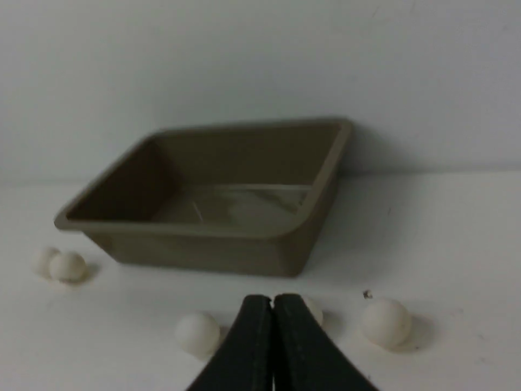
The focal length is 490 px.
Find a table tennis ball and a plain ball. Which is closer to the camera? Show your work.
Table tennis ball: at (387, 321), depth ≈ 39.1 cm
Plain ball: at (66, 267), depth ≈ 58.6 cm
Comparison: 39.1 < 58.6
Closer to the camera: table tennis ball
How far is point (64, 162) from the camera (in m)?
0.818
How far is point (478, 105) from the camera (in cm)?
52.0
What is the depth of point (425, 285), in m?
0.447
